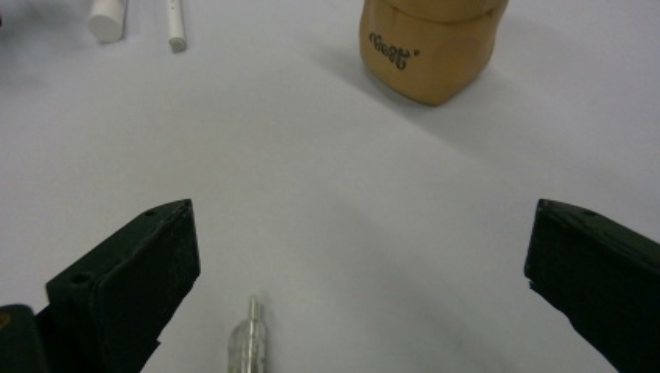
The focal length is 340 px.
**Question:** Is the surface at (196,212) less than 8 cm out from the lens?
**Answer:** Nope

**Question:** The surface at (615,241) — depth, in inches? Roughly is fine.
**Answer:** Estimated at 3 in.

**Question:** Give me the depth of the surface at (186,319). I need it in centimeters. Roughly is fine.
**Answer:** 16 cm, roughly.

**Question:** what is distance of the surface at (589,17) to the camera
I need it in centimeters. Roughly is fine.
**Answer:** Approximately 24 cm.

